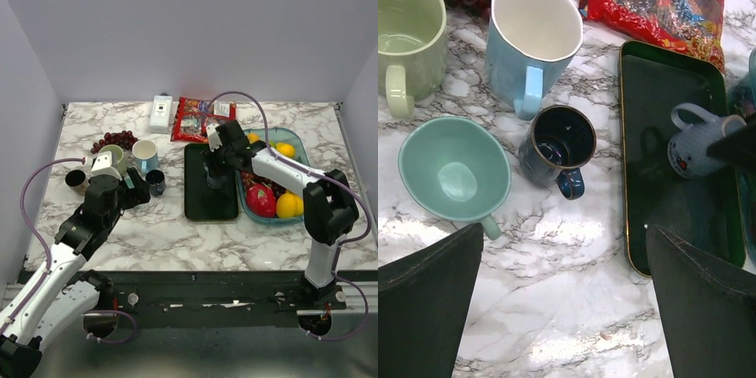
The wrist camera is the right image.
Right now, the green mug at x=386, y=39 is 299 millimeters from the gripper tips.
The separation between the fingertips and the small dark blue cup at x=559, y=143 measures 211 millimeters.
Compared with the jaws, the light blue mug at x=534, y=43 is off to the left.
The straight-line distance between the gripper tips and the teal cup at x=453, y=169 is 211 millimeters.
